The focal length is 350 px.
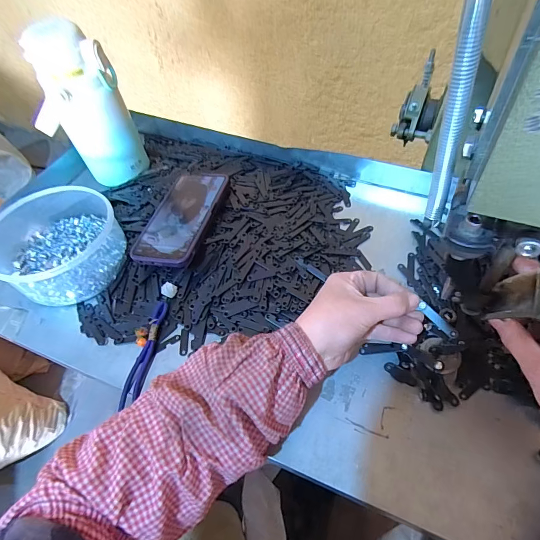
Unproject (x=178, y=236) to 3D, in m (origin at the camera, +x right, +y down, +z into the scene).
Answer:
(-0.112, -0.039, 0.454)

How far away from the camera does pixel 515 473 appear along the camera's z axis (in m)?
0.283

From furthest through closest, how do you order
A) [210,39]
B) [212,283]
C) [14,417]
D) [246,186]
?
1. [210,39]
2. [14,417]
3. [246,186]
4. [212,283]

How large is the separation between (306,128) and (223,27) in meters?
0.413

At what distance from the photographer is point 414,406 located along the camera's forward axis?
1.083ft

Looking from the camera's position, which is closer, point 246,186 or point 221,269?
point 221,269

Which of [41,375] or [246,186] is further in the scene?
[41,375]

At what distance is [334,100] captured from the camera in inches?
48.82

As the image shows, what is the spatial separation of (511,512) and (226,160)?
55.2cm

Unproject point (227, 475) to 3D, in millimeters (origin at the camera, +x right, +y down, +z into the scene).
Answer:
(-35, 170, 282)

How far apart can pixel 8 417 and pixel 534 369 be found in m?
1.324

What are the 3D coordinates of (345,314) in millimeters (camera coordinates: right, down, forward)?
(66, 39, 304)

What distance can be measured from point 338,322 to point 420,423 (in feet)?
0.439

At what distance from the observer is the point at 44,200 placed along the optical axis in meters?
0.534

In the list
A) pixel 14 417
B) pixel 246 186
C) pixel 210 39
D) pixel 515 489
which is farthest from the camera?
pixel 210 39

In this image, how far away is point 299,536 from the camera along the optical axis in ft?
2.979

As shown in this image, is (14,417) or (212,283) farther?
(14,417)

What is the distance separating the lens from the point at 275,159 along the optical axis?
567mm

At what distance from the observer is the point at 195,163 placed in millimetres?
580

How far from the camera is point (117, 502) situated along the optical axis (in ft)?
0.811

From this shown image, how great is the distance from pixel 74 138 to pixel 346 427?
52.2 centimetres

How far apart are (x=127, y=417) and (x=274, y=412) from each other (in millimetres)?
119

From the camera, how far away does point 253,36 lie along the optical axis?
1233 mm
